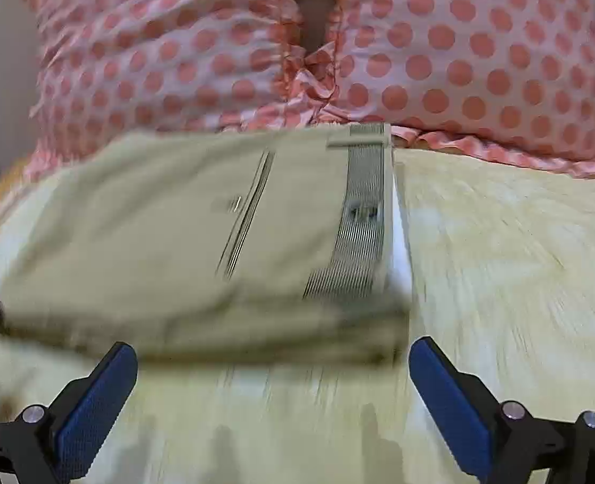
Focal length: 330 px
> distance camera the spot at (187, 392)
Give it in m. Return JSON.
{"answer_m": 0.155}
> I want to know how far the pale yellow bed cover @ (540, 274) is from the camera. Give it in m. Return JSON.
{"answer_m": 0.188}
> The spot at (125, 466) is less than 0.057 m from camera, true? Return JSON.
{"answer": false}
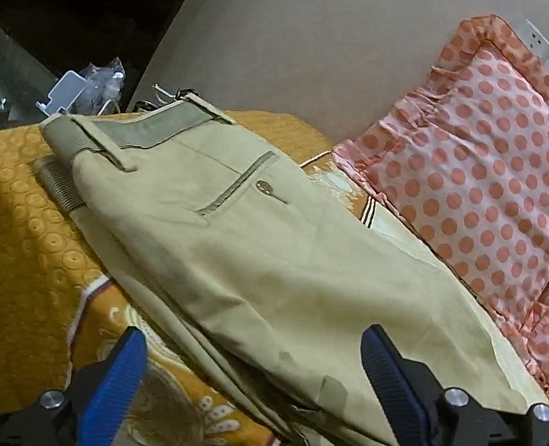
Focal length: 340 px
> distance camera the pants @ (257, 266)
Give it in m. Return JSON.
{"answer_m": 0.144}
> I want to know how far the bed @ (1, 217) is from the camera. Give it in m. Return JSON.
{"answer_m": 0.124}
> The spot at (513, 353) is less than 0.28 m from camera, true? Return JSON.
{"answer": false}
